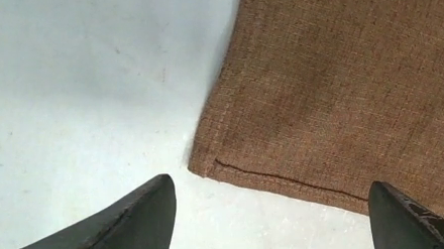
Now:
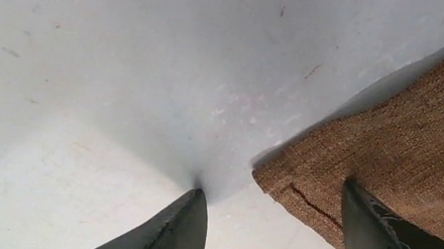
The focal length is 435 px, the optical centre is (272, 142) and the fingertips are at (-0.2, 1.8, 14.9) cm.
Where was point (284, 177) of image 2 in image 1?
[206, 158]
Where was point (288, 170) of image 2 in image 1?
[205, 151]
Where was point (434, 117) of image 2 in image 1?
[267, 57]
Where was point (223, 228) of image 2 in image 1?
[204, 225]
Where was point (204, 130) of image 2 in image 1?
[133, 153]
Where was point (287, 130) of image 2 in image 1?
[183, 123]
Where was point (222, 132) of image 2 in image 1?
[145, 148]
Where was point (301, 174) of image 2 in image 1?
[216, 150]
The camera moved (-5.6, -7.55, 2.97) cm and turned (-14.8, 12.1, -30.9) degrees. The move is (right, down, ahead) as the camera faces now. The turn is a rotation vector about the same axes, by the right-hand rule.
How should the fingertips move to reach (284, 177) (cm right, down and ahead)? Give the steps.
Same point in image 1: (206, 158)
Lens distortion: small
Corrected for the turn = (206, 158) rotated by (14.8, -12.1, 30.9) degrees = (140, -19)
Disparity in y = -19 - 177 = -196 px
Pixels from centre = -19 - 142 = -161 px
Depth = (focal length * move down - pixels from centre * move ahead) / disparity = (435 * (-7.55) - (-161) * 2.97) / (-196) = (-3284.25 - (-478.17)) / (-196) = -2806.08 / (-196) = 14.3 cm
Right of the camera = (x - centre x) * depth / focal length = (284 - 272) * 14.3 / 435 = 0.4 cm
Down from the camera = (y - centre y) * depth / focal length = (177 - 142) * 14.3 / 435 = 1.2 cm
From the fingertips = (right, down, depth) - fingertips = (0.4, 1.2, 14.3) - (-0.2, 1.8, 14.9) = (0.6, -0.6, -0.6) cm
Would closing now pinch that exact spot? yes
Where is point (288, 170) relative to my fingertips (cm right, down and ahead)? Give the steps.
Same point in image 1: (205, 151)
Lens distortion: small
Corrected for the turn = (205, 151) rotated by (14.8, -12.1, 30.9) degrees = (143, -27)
Disparity in y = -27 - 170 = -197 px
Pixels from centre = -27 - 142 = -169 px
Depth = (focal length * move down - pixels from centre * move ahead) / disparity = (435 * (-7.55) - (-169) * 2.97) / (-197) = (-3284.25 - (-501.93)) / (-197) = -2782.32 / (-197) = 14.1 cm
Right of the camera = (x - centre x) * depth / focal length = (288 - 272) * 14.1 / 435 = 0.5 cm
Down from the camera = (y - centre y) * depth / focal length = (170 - 142) * 14.1 / 435 = 0.9 cm
From the fingertips = (right, down, depth) - fingertips = (0.5, 0.9, 14.1) - (-0.2, 1.8, 14.9) = (0.7, -0.9, -0.8) cm
Would closing now pinch that exact spot? maybe
